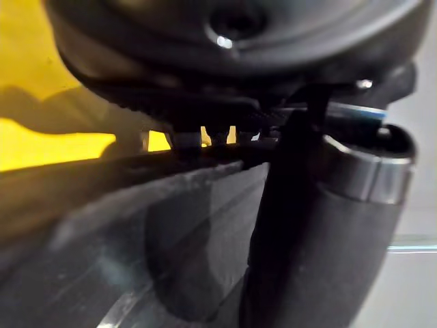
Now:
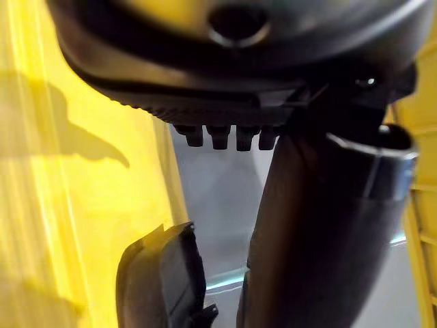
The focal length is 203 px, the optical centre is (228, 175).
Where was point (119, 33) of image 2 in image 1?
on the gripper
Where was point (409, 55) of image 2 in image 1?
on the gripper
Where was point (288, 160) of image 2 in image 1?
on the gripper
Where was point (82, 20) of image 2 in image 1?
on the gripper
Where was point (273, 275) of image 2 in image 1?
on the gripper
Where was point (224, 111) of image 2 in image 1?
on the gripper
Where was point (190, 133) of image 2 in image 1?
on the gripper
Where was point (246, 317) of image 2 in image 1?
on the gripper
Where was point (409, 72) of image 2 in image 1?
on the gripper
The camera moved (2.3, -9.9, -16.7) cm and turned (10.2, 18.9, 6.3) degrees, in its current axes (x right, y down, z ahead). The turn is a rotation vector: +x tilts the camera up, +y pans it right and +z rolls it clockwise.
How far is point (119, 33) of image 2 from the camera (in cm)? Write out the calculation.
In image 1: it moves with the camera, so can't triangulate
Depth by eye ~ 4.0 cm
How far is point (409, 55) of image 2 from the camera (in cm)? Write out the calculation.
In image 1: it moves with the camera, so can't triangulate
Depth by eye ~ 4.6 cm
